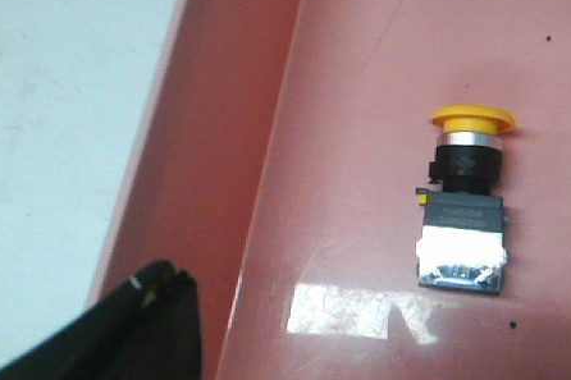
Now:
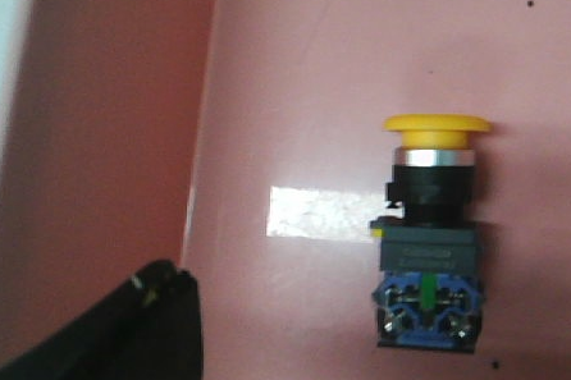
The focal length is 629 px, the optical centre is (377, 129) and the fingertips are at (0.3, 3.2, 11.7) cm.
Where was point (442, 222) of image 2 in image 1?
[475, 191]
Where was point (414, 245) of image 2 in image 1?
[452, 206]
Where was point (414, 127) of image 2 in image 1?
[455, 113]
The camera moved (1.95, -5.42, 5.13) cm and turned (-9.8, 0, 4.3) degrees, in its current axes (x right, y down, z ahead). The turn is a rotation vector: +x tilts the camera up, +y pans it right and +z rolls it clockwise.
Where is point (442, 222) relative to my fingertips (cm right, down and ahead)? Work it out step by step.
Match in image 1: (475, 191)
Lens distortion: small
Without the rotation = (475, 191) rotated by (9.8, 0, -4.3) degrees = (475, 76)
Shift in y = 76 − 222 = -146 px
Pixels from centre = 76 − 129 = -53 px
Depth = (focal length × move down − pixels from centre × move ahead) ÷ shift = (629 × (-5.42) − (-53) × 5.13) ÷ (-146) = (-3409.18 − (-271.89)) ÷ (-146) = -3137.29 ÷ (-146) = 21.5 cm
Right of the camera = (x − centre x) × depth ÷ focal length = (442 − 377) × 21.5 ÷ 629 = 2.2 cm
Down from the camera = (y − centre y) × depth ÷ focal length = (222 − 129) × 21.5 ÷ 629 = 3.2 cm
Offset = (right, down, depth) − fingertips = (2.2, 3.2, 21.5) − (0.3, 3.2, 11.7) = (1.9, 0.0, 9.8) cm
Is that point where the fingertips would close? no
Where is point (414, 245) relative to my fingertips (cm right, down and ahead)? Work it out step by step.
Match in image 1: (452, 206)
Lens distortion: small
Without the rotation = (452, 206) rotated by (9.8, 0, -4.3) degrees = (453, 92)
Shift in y = 92 − 245 = -153 px
Pixels from centre = 92 − 129 = -37 px
Depth = (focal length × move down − pixels from centre × move ahead) ÷ shift = (629 × (-5.42) − (-37) × 5.13) ÷ (-153) = (-3409.18 − (-189.81)) ÷ (-153) = -3219.37 ÷ (-153) = 21.0 cm
Right of the camera = (x − centre x) × depth ÷ focal length = (414 − 377) × 21.0 ÷ 629 = 1.2 cm
Down from the camera = (y − centre y) × depth ÷ focal length = (245 − 129) × 21.0 ÷ 629 = 3.9 cm
Offset = (right, down, depth) − fingertips = (1.2, 3.9, 21.0) − (0.3, 3.2, 11.7) = (0.9, 0.7, 9.3) cm
Is that point where the fingertips would close? no
